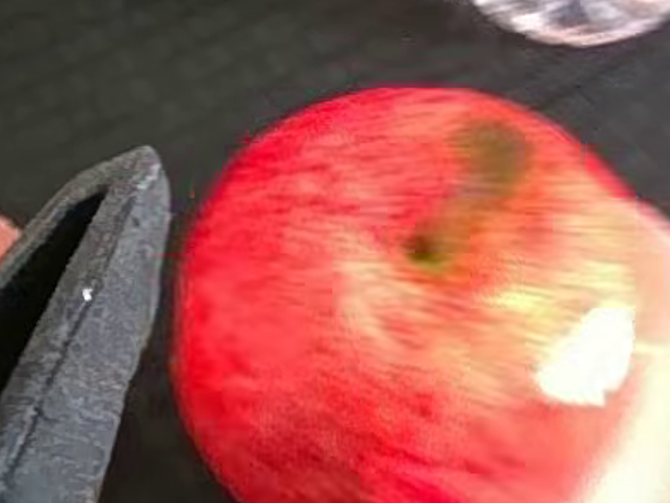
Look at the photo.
Query: What's the range from the camera to point x=588, y=78?
Result: approx. 29.5cm
Query: Give the depth of point x=467, y=448 relative to the camera.
Result: approx. 15.8cm
Query: Relative to the camera, is point x=608, y=102 farther off than point x=371, y=314?
Result: yes
Query: What depth would a depth sensor at the camera report for point x=176, y=40?
Result: approx. 30.4cm
Query: How far into the scene is point x=483, y=278, counting from the camera?
Result: approx. 15.9cm
Query: How far from the camera would you say point x=558, y=291 is?
Result: approx. 15.9cm
